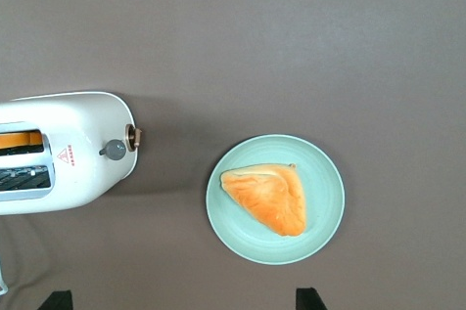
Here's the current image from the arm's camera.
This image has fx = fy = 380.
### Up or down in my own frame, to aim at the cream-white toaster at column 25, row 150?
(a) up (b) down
(a)

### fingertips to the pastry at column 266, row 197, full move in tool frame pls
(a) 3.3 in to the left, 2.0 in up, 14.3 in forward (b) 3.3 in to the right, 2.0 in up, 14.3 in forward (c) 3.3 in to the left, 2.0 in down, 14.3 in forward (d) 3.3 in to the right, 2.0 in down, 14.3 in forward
(d)

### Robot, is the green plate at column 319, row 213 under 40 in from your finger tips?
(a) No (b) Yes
(b)

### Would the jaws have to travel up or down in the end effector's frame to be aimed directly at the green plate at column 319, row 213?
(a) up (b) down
(b)

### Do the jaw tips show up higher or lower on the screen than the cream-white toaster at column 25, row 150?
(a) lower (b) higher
(a)

